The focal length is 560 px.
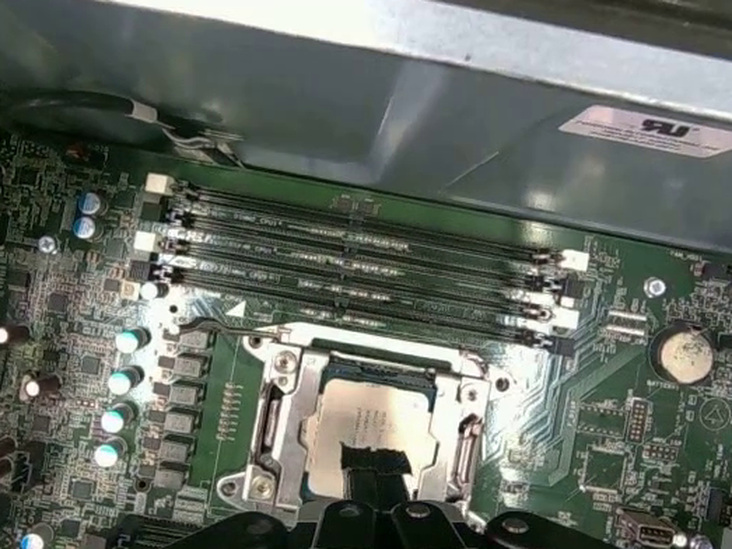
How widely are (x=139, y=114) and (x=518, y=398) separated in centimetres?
16.8

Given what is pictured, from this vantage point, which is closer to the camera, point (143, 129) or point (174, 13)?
point (174, 13)

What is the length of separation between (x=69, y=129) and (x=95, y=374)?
0.297 ft

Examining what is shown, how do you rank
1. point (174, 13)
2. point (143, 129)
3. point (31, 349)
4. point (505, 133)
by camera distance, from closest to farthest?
point (174, 13) < point (505, 133) < point (143, 129) < point (31, 349)

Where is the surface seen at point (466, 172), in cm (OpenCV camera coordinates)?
(2.9, -2.9, 16.0)

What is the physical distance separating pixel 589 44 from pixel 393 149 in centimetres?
9.1

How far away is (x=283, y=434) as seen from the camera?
20.4 centimetres

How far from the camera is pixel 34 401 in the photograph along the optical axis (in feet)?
0.667

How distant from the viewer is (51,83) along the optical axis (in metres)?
0.145

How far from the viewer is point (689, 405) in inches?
8.80

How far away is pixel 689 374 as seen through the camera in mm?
217

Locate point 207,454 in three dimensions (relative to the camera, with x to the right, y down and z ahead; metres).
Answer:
(-0.060, 0.068, 0.209)

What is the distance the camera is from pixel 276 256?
8.22 inches

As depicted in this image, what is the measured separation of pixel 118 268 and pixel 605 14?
189mm

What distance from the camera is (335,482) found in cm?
20.5

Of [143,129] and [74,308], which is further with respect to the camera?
[74,308]

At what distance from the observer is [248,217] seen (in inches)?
8.18

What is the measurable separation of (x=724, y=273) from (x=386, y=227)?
13.5 cm

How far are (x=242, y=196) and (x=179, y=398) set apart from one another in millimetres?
78

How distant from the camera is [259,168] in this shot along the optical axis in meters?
0.210

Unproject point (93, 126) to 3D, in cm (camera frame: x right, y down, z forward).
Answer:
(-9.2, -5.0, 18.1)

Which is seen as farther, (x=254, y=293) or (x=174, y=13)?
(x=254, y=293)

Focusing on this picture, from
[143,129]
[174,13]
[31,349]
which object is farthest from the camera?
[31,349]
